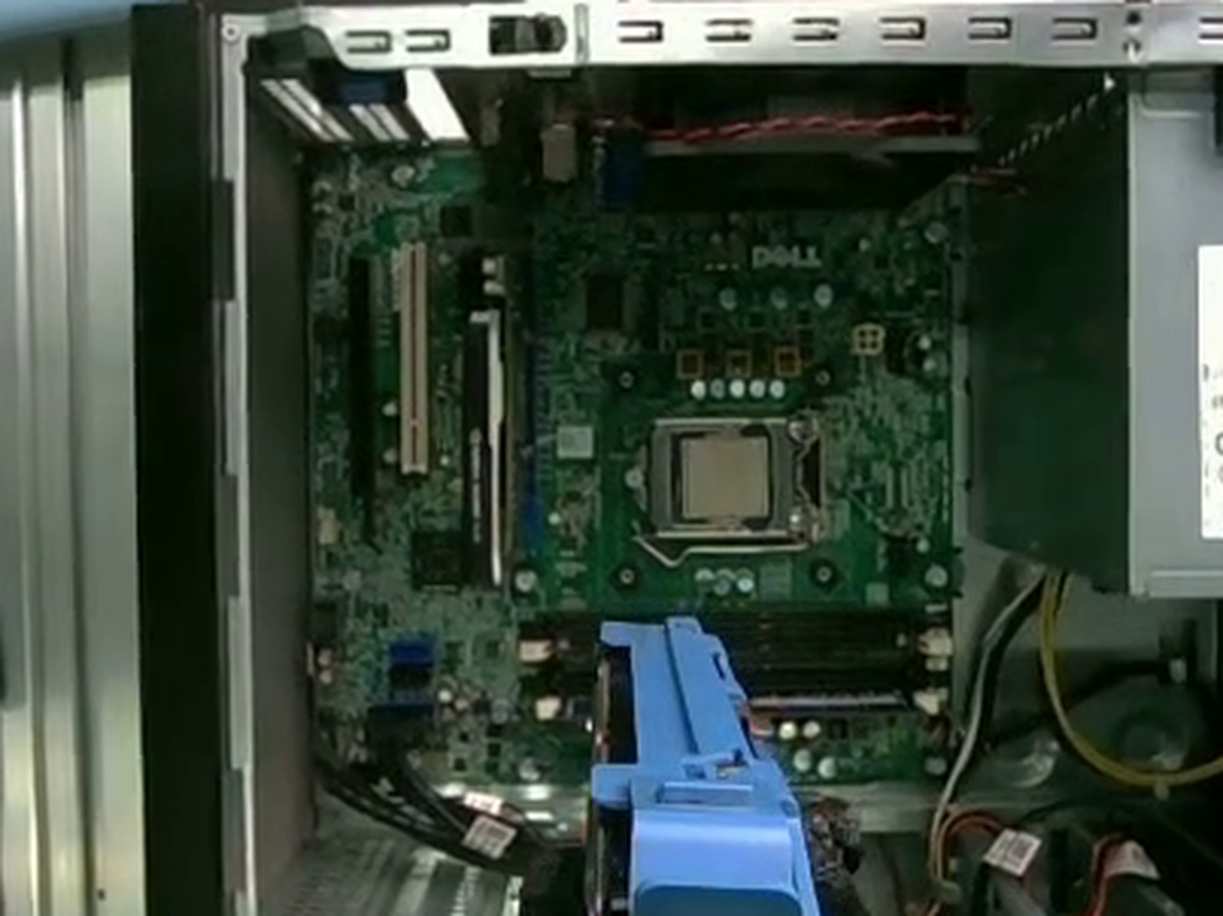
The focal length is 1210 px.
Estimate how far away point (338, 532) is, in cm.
45.5
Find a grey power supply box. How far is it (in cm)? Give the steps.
Location: (1200, 377)
Opposite edges: (1198, 74), (1198, 596)
Apparent size = 596 - 74 = 522 px
True size ≈ 13.8 cm
Depth = focal length × true size / apparent size = 1210 × 13.8 / 522 = 32.0 cm
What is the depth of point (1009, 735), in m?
0.47
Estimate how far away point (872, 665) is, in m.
0.45
